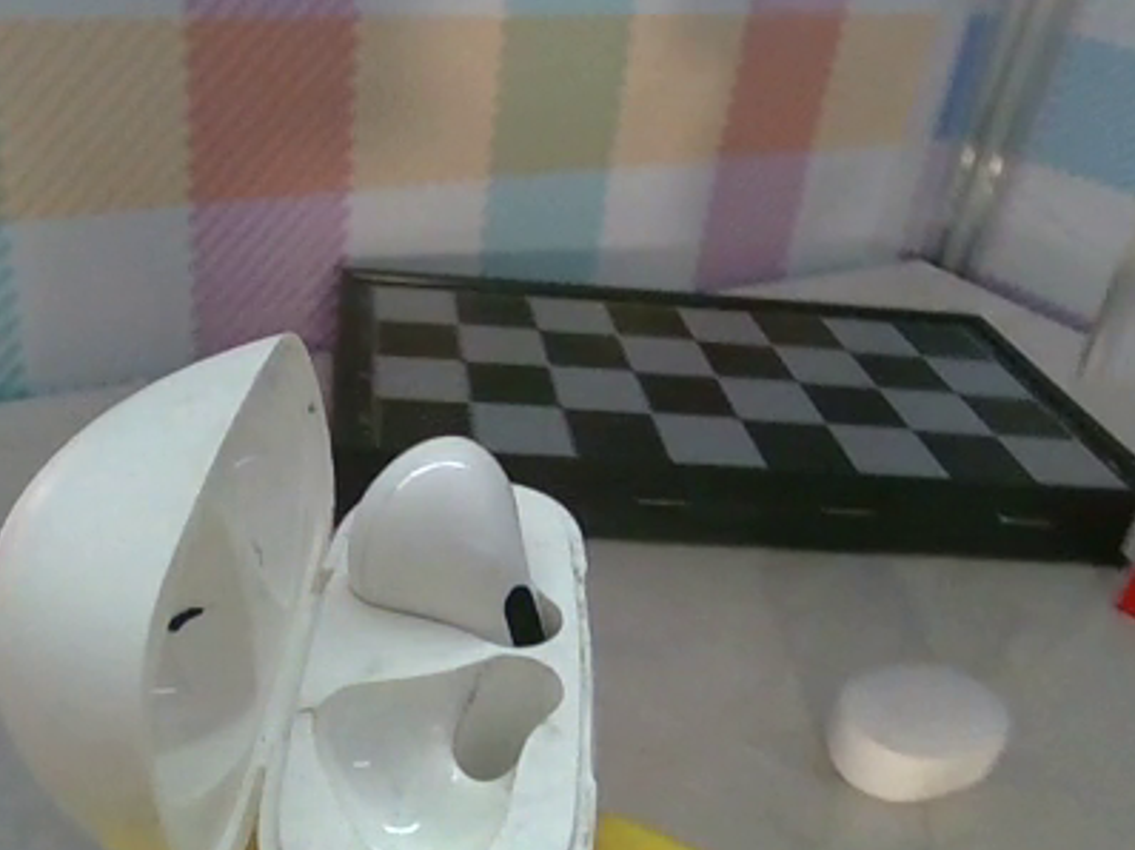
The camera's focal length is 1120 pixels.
- how wide would u say the white earbud near [434, 540] is
- 1.3 centimeters
- distance the small white plastic charging case near [201, 691] and the rounded lid near [155, 557]
- 1.0 centimeters
